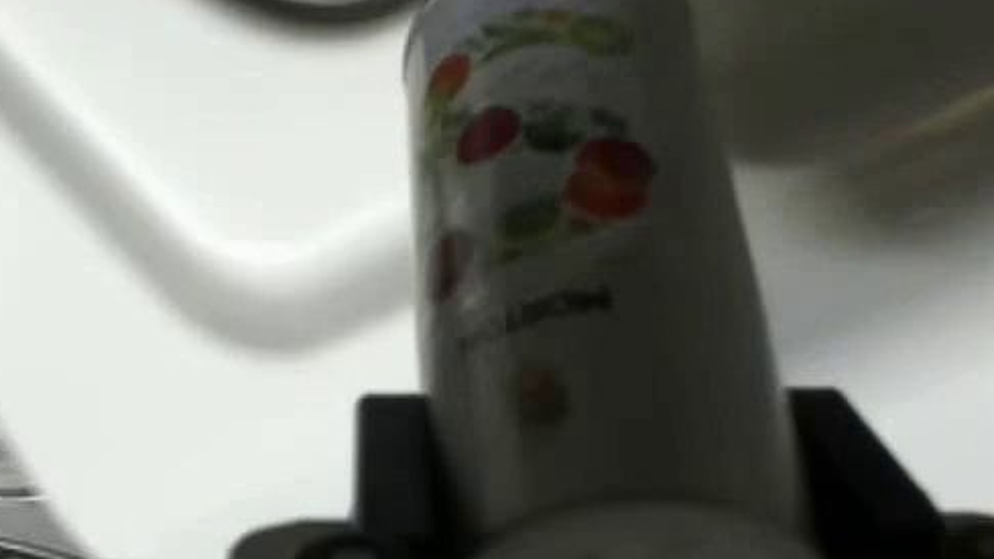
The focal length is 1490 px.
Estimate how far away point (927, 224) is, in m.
0.27
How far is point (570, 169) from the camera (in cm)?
16.0
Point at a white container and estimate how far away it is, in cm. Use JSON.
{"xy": [580, 236], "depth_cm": 15.4}
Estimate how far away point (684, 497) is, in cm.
13.6
